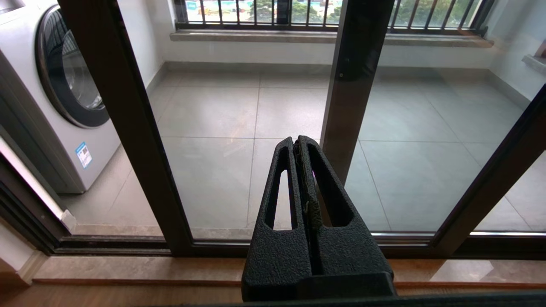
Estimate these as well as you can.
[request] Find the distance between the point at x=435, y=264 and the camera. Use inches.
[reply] The camera depth at the point at x=435, y=264 is 40.9 in.
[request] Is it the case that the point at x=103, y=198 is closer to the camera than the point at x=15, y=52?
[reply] no
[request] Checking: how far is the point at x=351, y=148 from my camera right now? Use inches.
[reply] As far as I can tell, the point at x=351, y=148 is 27.4 in from the camera.
